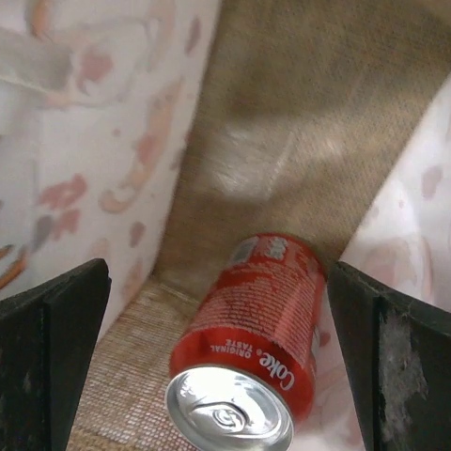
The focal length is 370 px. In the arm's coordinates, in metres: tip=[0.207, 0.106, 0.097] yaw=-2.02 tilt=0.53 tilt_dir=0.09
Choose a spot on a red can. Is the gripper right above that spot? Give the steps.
Red can: pixel (254, 328)
Where the gripper would land: (268, 193)
Offset right in the image ≈ 0.014 m, ignoring height (the point only appears left of the landing spot because of the viewpoint)
Offset up in the image ≈ -0.023 m
Image right, in the arm's axes = (cos(yaw), sin(yaw)) = (cos(-2.02), sin(-2.02)) = (-0.434, -0.901)
Image up, in the arm's axes = (-sin(yaw), cos(yaw)) = (0.901, -0.434)
Move = offset right * image right + offset up * image up = 0.014 * (-0.434, -0.901) + (-0.023) * (0.901, -0.434) = (-0.027, -0.003) m
Goal = tip + move = (0.207, 0.106) + (-0.027, -0.003) = (0.180, 0.103) m
Distance to move = sqrt((-0.027)^2 + (-0.003)^2) = 0.027 m
Lined up (within 0.02 m)? 0.027 >= 0.02, so no
